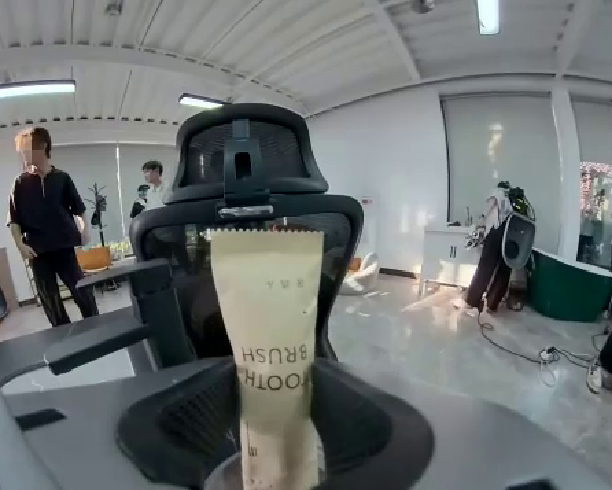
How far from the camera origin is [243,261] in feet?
0.255

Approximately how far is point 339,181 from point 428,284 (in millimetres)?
2058

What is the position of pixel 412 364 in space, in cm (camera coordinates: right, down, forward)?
(75.2, 80.2, 123.5)

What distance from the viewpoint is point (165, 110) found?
2732mm

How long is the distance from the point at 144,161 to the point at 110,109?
45.89 inches

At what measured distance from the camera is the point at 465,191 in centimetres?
243.1

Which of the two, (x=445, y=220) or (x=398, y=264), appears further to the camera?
(x=398, y=264)

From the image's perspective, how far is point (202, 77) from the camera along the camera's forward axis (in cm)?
195.8

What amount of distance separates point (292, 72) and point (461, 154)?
2.488 meters

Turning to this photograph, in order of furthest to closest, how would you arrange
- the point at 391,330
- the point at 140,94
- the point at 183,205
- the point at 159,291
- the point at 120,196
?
the point at 120,196 > the point at 140,94 > the point at 391,330 > the point at 183,205 > the point at 159,291

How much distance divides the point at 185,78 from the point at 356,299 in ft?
10.923

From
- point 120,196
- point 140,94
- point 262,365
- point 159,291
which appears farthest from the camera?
point 120,196

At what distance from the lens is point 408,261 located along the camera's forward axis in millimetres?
2925

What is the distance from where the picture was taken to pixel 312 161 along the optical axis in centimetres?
44.9

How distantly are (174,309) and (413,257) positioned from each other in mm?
3176

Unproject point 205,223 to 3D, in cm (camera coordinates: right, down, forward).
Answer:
(-18.2, -4.2, 34.9)

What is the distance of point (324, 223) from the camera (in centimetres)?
43.9

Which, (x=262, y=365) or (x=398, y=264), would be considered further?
(x=398, y=264)

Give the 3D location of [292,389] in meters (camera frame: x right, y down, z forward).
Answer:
(-0.005, 0.066, 0.082)

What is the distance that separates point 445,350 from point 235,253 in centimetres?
184.4

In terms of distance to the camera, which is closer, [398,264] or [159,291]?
[159,291]

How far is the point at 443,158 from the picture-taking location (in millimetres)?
2483

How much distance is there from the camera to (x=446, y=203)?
2553 millimetres
